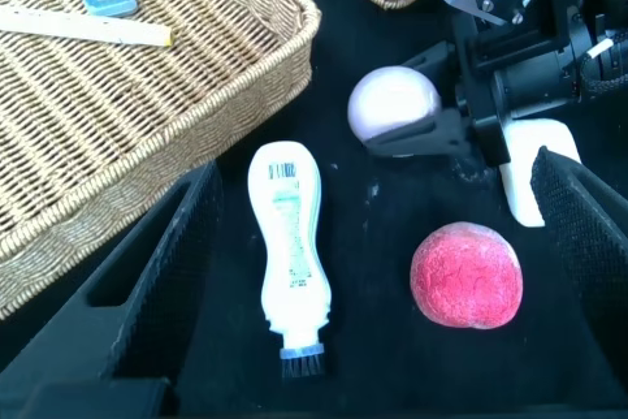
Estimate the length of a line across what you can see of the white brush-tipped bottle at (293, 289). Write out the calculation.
Actual size ≈ 14.6 cm
Endpoints: (280, 142), (302, 375)
Size in the image = sqrt((302 - 280)^2 + (375 - 142)^2) = 234 px
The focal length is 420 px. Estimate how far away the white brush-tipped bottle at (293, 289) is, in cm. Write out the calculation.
Distance from the camera = focal length * actual size / size in the image = 420 * 14.6 / 234 = 26.2 cm
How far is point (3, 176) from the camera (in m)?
0.277
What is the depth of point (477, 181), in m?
0.336
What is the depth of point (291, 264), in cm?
25.5
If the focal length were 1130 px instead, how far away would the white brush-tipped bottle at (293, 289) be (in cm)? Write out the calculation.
Distance from the camera = focal length * actual size / size in the image = 1130 * 14.6 / 234 = 70.5 cm
